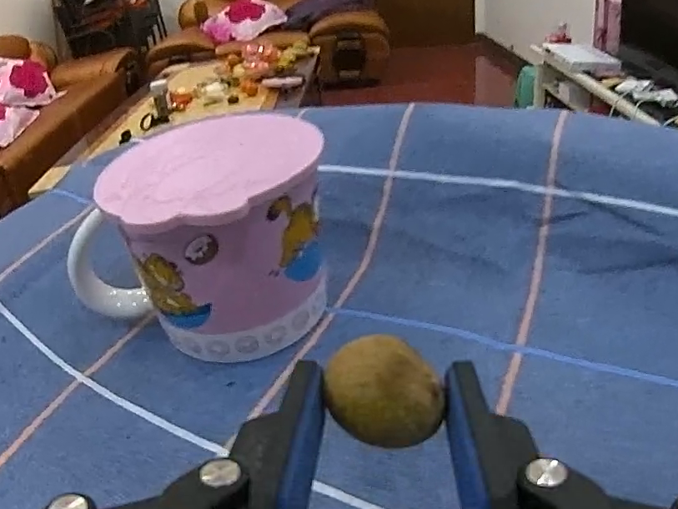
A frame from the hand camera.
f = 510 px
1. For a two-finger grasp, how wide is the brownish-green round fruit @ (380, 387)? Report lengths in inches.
0.9 in
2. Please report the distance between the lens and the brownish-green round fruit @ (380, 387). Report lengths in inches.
4.2 in
